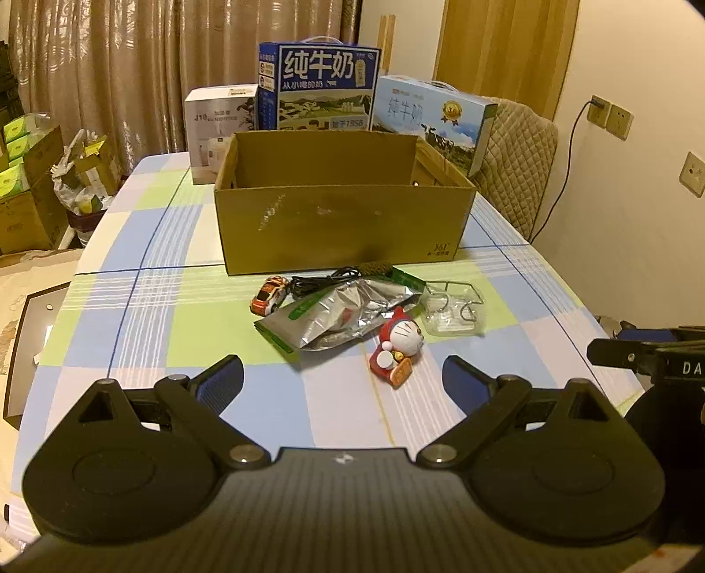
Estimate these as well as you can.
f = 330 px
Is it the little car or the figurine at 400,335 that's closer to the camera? The figurine
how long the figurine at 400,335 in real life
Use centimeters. 6.8 cm
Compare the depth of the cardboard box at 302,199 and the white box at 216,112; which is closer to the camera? The cardboard box
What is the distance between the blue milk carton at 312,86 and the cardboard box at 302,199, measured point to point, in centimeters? 31.5 cm
